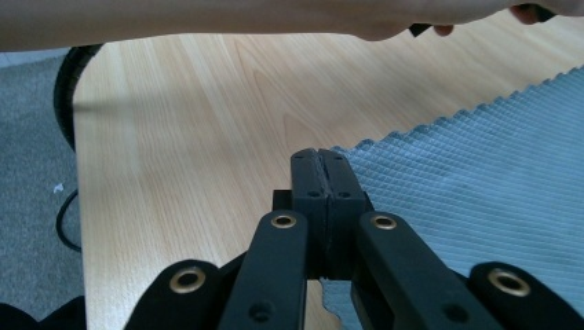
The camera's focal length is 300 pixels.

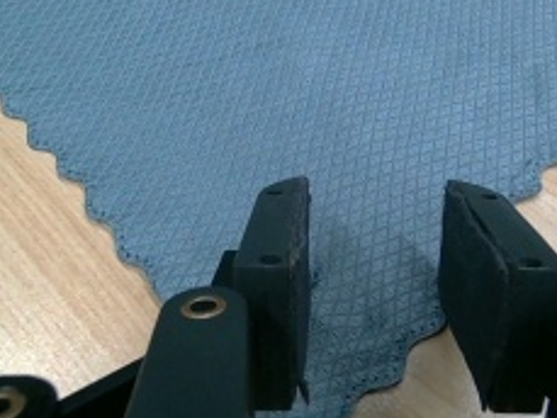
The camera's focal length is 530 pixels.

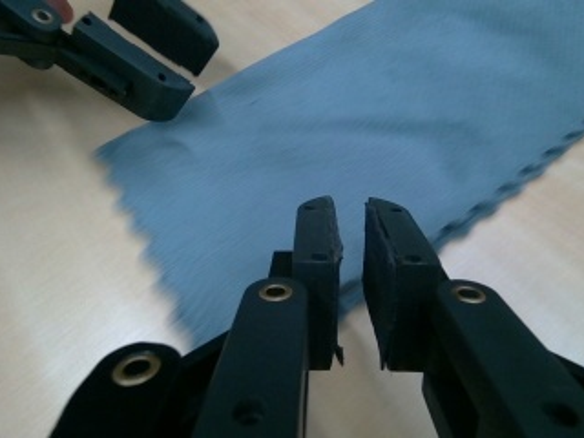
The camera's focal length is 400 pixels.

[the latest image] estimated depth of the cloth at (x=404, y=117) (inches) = 6.5
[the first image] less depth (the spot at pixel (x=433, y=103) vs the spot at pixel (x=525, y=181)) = spot at pixel (x=525, y=181)
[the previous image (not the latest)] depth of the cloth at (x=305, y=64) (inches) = 5.6
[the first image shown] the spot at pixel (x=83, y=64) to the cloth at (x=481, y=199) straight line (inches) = 10.9
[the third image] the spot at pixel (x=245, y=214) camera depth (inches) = 5.8
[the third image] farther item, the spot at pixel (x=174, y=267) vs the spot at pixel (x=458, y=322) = spot at pixel (x=174, y=267)
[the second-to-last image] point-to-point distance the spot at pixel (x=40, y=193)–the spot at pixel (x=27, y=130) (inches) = 0.8
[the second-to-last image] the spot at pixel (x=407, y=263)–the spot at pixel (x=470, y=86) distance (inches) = 2.2
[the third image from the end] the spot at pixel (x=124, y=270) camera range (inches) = 5.9
